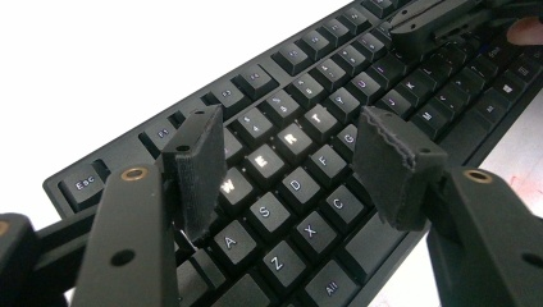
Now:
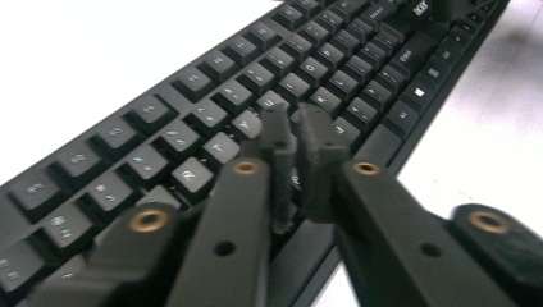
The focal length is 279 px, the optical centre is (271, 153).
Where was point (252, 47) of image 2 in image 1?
[345, 30]
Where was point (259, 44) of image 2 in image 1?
[351, 27]
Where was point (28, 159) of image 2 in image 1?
[143, 111]
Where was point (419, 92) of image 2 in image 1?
[507, 89]
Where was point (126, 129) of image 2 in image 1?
[235, 92]
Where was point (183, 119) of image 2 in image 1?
[284, 89]
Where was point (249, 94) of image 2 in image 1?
[343, 72]
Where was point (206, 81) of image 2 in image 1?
[304, 57]
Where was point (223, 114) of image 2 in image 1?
[320, 88]
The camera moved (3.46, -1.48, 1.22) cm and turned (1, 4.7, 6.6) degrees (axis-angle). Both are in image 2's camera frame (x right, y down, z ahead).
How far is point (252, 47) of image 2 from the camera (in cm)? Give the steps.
In image 1: (345, 30)
Lens distortion: small
With the camera's turn undone = (345, 30) rotated by (-1, -4.7, -6.6) degrees = (307, 31)
Disparity in x = 307 - 252 = 55 px
Pixels from centre = 307 - 271 = 36 px
Depth = (focal length · move right - pixels from centre · move ahead) / disparity = (279 · 3.46 - 36 · 1.22) / 55 = (965.34 - 43.92) / 55 = 921.42 / 55 = 16.8 cm
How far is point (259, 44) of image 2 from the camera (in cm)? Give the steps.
In image 1: (351, 27)
Lens distortion: small
With the camera's turn undone = (351, 27) rotated by (-1, -4.7, -6.6) degrees = (312, 28)
Disparity in x = 312 - 259 = 53 px
Pixels from centre = 312 - 271 = 41 px
Depth = (focal length · move right - pixels from centre · move ahead) / disparity = (279 · 3.46 - 41 · 1.22) / 53 = (965.34 - 50.02) / 53 = 915.32 / 53 = 17.3 cm
